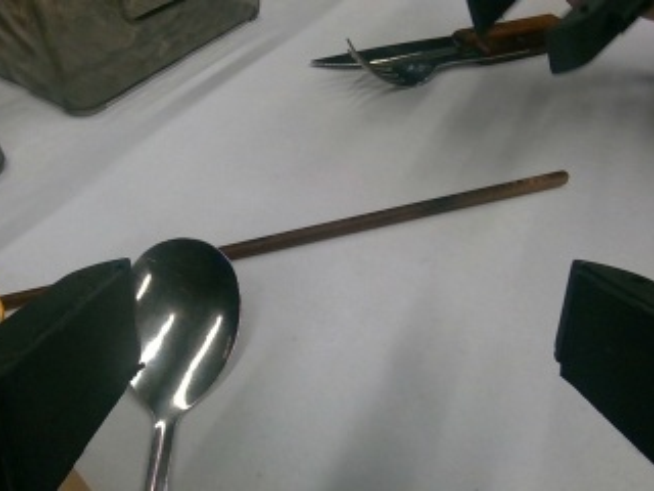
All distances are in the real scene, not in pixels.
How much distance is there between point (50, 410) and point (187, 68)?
21.4 centimetres

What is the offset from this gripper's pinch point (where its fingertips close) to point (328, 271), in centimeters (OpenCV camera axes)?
(-0.4, 0.2, 5.2)

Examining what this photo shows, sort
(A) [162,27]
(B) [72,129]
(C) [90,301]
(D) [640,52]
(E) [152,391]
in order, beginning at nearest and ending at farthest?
(C) [90,301]
(E) [152,391]
(B) [72,129]
(A) [162,27]
(D) [640,52]

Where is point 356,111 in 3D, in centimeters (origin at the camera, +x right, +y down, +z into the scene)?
(1.5, -7.1, 23.5)

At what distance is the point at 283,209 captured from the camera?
182mm

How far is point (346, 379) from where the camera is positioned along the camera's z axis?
141mm

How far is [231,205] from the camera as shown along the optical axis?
179 millimetres

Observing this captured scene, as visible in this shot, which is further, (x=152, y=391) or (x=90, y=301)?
(x=152, y=391)

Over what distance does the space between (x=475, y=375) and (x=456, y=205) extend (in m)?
0.077

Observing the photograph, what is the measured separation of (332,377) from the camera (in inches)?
5.52

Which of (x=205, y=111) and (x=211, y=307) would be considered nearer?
(x=211, y=307)

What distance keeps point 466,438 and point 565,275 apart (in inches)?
3.43

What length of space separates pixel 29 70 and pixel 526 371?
0.237 meters

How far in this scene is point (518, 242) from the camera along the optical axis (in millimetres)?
192

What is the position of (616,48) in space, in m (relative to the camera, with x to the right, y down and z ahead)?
(0.215, -0.147, 0.338)

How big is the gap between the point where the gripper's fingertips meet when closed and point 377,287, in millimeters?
54

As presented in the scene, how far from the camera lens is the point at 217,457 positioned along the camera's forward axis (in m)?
0.120

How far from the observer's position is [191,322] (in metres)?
0.130

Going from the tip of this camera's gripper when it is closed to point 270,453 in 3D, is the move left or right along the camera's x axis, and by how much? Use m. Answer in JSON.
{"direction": "left", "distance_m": 0.020}

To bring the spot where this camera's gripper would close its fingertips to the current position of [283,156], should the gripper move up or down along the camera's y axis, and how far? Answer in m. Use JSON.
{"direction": "up", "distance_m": 0.048}

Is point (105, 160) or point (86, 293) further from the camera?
point (105, 160)

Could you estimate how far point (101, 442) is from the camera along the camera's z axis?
0.117 m

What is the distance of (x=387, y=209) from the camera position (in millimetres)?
188

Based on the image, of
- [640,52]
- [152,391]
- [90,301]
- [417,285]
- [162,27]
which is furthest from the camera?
[640,52]

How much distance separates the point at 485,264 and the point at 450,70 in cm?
15.3

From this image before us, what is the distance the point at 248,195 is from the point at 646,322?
146mm

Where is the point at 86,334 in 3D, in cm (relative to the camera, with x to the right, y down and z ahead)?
(-3.9, 1.4, 6.9)
